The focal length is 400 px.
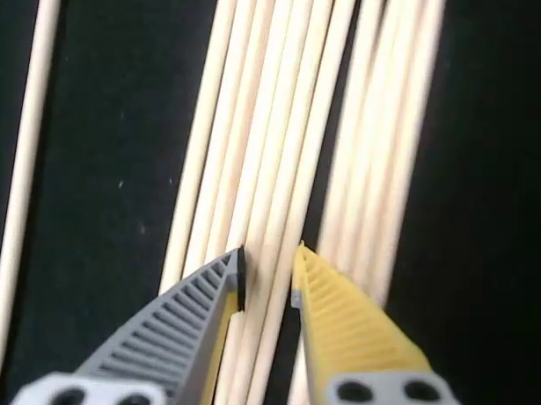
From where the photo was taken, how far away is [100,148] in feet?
0.433

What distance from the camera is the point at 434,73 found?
118mm

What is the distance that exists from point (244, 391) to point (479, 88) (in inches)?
4.77

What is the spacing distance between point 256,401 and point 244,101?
0.101 meters

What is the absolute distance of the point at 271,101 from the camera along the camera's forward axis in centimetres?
12.8

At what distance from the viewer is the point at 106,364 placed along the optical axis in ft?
0.272

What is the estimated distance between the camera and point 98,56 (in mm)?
128

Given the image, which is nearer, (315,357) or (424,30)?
(315,357)

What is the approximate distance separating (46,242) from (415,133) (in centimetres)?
12.7

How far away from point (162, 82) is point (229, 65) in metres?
0.022

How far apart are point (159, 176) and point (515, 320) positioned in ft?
0.393

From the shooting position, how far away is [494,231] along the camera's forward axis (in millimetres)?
118

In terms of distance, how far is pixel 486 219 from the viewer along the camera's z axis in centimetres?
12.0

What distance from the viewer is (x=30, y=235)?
0.139m

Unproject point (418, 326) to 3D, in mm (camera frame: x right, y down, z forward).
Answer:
(46, 38, 125)

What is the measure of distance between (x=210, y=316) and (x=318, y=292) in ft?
0.095

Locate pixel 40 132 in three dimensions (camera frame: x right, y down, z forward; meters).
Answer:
(-0.078, -0.024, 0.135)

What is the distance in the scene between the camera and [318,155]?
128mm

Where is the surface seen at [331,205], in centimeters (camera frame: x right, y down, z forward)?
(1.9, 0.1, 12.8)

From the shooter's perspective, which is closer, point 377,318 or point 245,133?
point 377,318

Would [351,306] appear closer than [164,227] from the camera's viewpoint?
Yes
